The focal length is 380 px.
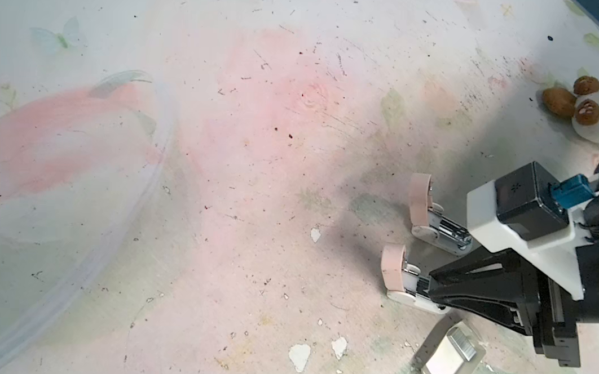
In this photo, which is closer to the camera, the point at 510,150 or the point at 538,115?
the point at 510,150

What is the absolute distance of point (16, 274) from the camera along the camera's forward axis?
287mm

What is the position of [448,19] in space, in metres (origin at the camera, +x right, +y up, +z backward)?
(0.191, 0.196, -0.495)

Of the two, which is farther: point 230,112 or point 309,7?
point 309,7

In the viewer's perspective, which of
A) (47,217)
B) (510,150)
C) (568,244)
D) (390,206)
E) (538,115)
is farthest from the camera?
(538,115)

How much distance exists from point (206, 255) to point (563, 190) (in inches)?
10.10

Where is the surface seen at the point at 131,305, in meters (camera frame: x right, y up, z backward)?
(-0.130, -0.087, -0.295)

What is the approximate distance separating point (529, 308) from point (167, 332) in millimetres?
264

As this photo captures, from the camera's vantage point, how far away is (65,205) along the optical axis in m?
0.313

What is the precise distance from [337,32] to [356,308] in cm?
28.8

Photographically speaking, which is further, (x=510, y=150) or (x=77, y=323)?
(x=510, y=150)

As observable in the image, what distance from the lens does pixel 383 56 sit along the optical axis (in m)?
0.446

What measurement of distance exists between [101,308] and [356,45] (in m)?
0.354

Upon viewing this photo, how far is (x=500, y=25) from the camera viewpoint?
512 mm

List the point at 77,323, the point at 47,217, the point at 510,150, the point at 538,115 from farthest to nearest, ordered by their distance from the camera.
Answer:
the point at 538,115, the point at 510,150, the point at 47,217, the point at 77,323

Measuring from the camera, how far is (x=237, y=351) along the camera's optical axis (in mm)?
297

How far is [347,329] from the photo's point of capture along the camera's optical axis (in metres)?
0.321

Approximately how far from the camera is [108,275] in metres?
0.299

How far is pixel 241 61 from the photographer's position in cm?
40.1

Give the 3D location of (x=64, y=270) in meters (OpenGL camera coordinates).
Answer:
(-0.180, -0.061, -0.295)

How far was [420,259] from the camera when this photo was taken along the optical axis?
361mm

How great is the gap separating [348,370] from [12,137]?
0.333m

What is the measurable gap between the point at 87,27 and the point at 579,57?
60.8 cm
